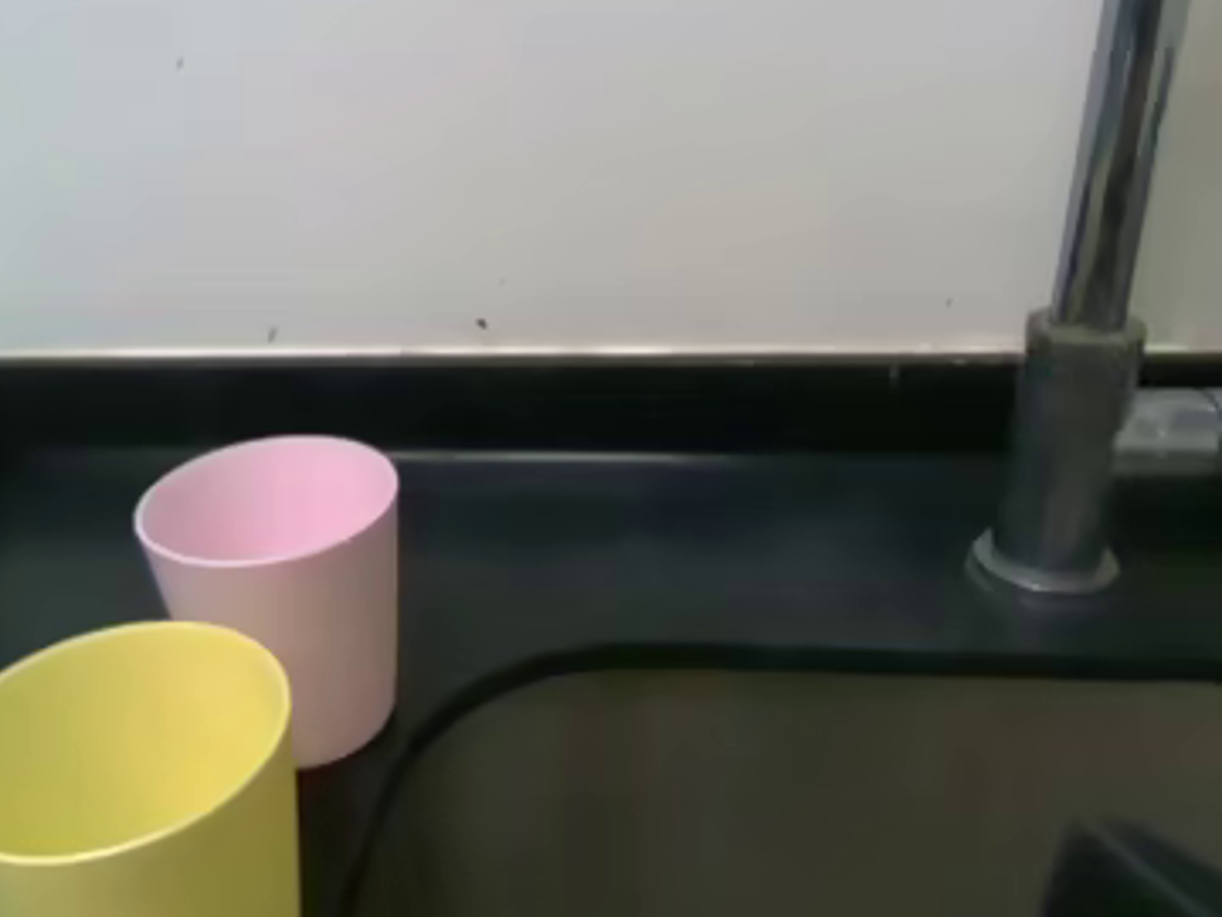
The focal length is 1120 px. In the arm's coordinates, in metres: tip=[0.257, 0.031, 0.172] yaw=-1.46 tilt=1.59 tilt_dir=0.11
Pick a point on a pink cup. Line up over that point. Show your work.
Pink cup: pixel (273, 582)
Going straight down, the gripper lands: below the image
Offset right in the image: about -0.074 m
Offset up in the image: about 0.176 m
Image right, in the arm's axes = (cos(yaw), sin(yaw)) = (cos(-1.46), sin(-1.46)) = (0.111, -0.994)
Image up, in the arm's axes = (-sin(yaw), cos(yaw)) = (0.994, 0.111)
Move = offset right * image right + offset up * image up = -0.074 * (0.111, -0.994) + 0.176 * (0.994, 0.111) = (0.167, 0.093) m
Target = tip + move = (0.257, 0.031) + (0.167, 0.093) = (0.424, 0.124) m
Distance to move = sqrt(0.167^2 + 0.093^2) = 0.191 m
Lined up already (within 0.02 m)? 0.191 >= 0.02, so no
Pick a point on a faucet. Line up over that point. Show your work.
Faucet: pixel (1108, 242)
Going straight down, the gripper lands: below the image
Offset right in the image: about 0.178 m
Offset up in the image: about 0.267 m
Image right, in the arm's axes = (cos(yaw), sin(yaw)) = (cos(-1.46), sin(-1.46)) = (0.111, -0.994)
Image up, in the arm's axes = (-sin(yaw), cos(yaw)) = (0.994, 0.111)
Move = offset right * image right + offset up * image up = 0.178 * (0.111, -0.994) + 0.267 * (0.994, 0.111) = (0.285, -0.147) m
Target = tip + move = (0.257, 0.031) + (0.285, -0.147) = (0.542, -0.116) m
Distance to move = sqrt(0.285^2 + (-0.147)^2) = 0.321 m
Lined up already (within 0.02 m)? 0.321 >= 0.02, so no
